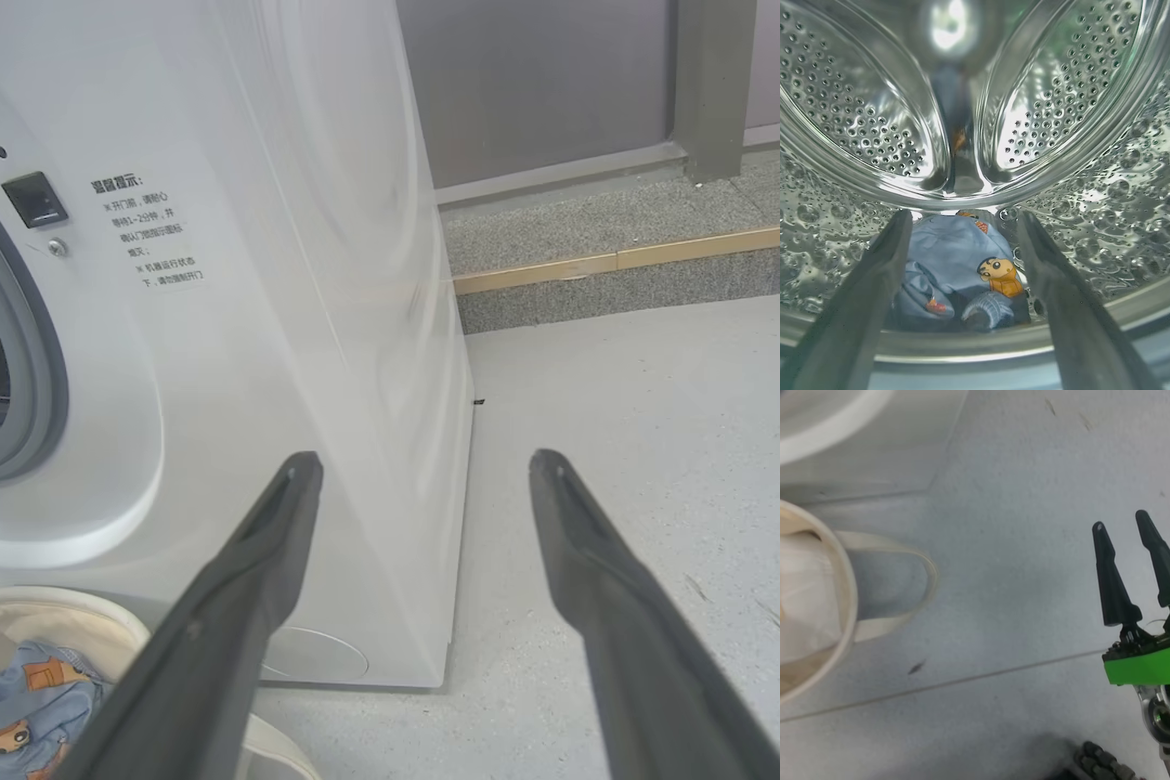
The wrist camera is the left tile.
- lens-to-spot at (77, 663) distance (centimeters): 44.7
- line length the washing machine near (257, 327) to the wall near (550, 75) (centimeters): 102.8
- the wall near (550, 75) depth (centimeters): 100.9
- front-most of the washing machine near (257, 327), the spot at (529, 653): washing machine near (257, 327)
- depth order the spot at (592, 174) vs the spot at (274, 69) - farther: spot at (592, 174)
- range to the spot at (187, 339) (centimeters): 25.7
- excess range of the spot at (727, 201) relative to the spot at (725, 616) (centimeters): 40.3
